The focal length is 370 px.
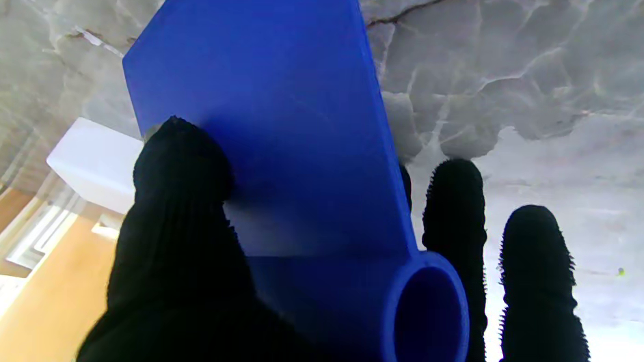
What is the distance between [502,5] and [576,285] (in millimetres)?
182

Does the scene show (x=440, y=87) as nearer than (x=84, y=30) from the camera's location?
Yes

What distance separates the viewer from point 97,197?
0.23 m

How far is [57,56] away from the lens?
0.533ft

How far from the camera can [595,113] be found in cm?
9.6

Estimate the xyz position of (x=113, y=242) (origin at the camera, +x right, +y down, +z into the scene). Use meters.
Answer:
(-0.262, 0.078, 0.492)

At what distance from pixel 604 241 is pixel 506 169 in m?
0.06

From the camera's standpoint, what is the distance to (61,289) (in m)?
0.44

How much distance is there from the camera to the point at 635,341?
9.47 inches

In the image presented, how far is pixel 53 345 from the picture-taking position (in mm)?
406

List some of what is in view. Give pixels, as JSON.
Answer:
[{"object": "tubular handle", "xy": [425, 329]}]

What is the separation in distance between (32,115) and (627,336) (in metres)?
0.41

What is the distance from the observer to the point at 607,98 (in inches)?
3.58

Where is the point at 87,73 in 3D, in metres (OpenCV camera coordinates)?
(-0.098, -0.045, 0.166)

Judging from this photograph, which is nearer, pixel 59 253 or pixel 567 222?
pixel 567 222

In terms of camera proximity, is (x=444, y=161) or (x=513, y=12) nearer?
(x=513, y=12)

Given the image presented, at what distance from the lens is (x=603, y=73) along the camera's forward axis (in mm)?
86

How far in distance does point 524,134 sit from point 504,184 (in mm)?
31
